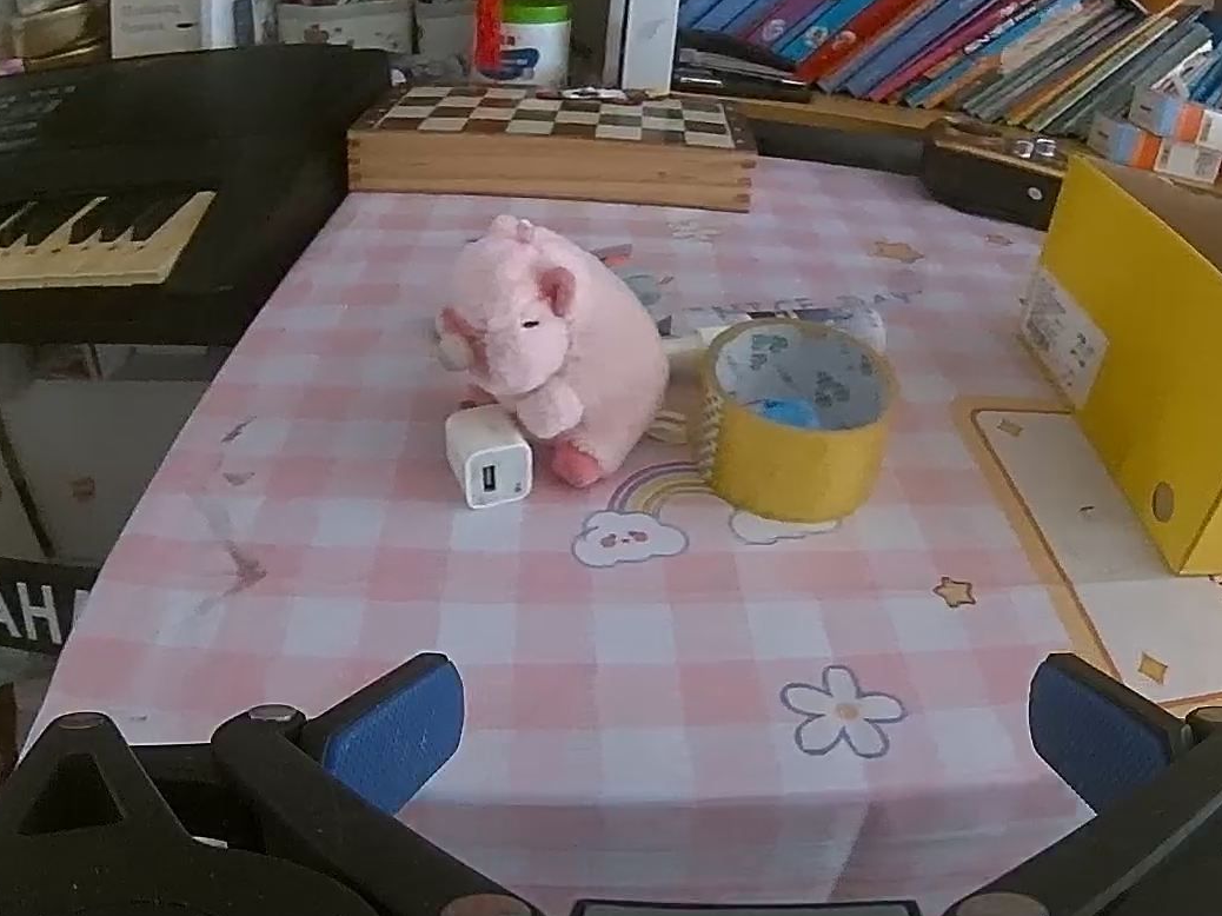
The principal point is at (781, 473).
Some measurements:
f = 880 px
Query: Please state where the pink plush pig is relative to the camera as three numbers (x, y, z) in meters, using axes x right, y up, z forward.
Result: (-0.066, 0.042, 0.306)
